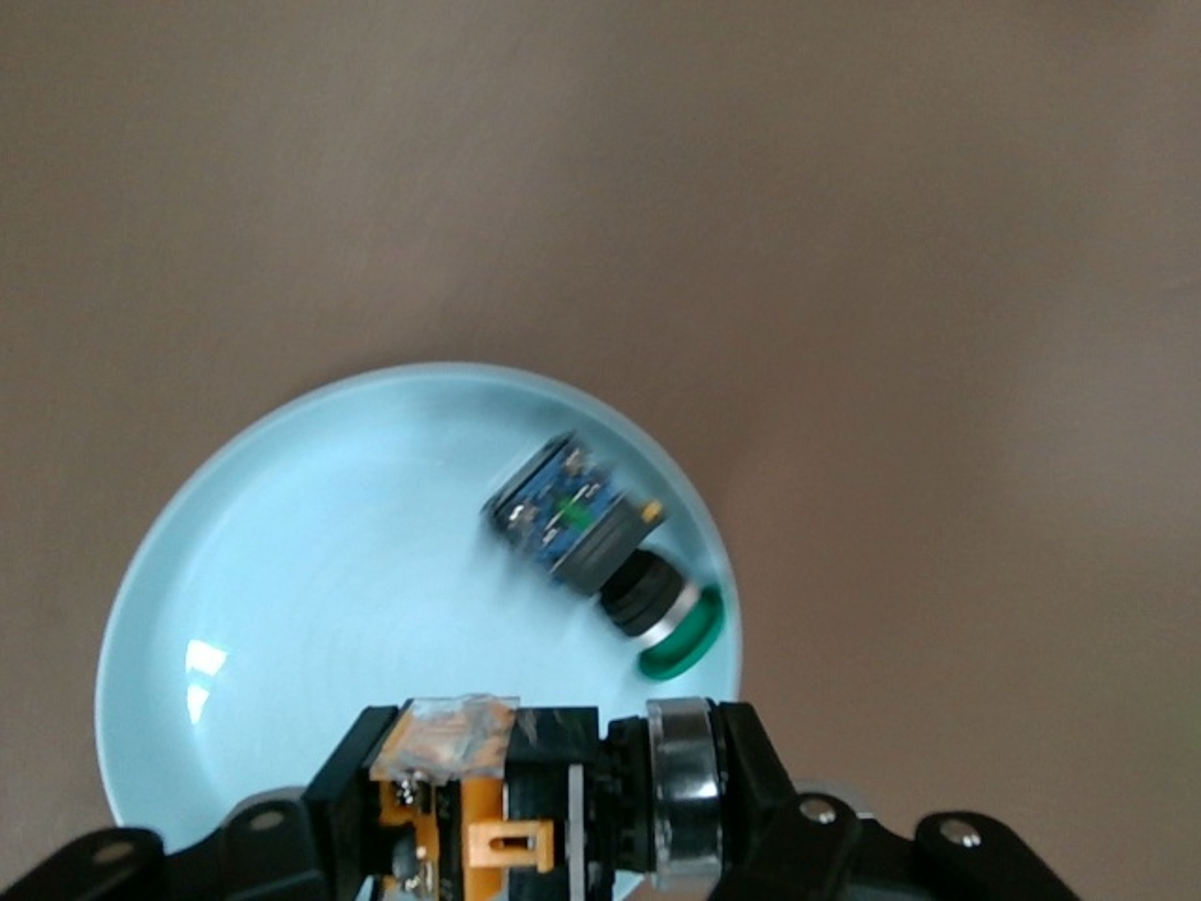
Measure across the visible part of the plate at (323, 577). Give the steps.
True size: about 17.2 cm
Edges: (100, 658), (696, 496)
Size in pixels = sqrt((696 - 100)^2 + (658 - 496)^2) = 618 px
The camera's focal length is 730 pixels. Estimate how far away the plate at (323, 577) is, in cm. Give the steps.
Depth = focal length * true size / size in pixels = 730 * 17.2 / 618 = 20.3 cm
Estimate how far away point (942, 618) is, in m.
0.293
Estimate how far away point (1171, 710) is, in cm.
33.3
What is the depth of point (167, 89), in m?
0.208
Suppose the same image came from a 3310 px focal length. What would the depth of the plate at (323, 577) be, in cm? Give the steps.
Depth = focal length * true size / size in pixels = 3310 * 17.2 / 618 = 92.1 cm
